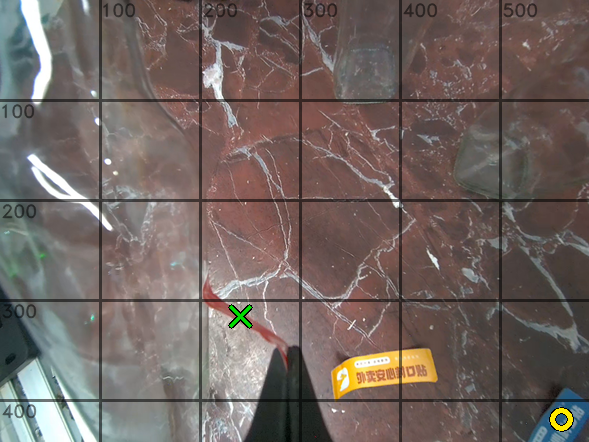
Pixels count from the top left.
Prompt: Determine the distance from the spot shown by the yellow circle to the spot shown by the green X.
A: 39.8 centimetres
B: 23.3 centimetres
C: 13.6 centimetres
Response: B: 23.3 centimetres

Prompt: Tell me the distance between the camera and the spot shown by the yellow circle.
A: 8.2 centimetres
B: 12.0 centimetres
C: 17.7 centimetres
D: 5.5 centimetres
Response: C: 17.7 centimetres

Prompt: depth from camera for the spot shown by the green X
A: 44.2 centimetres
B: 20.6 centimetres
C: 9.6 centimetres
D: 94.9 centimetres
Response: B: 20.6 centimetres

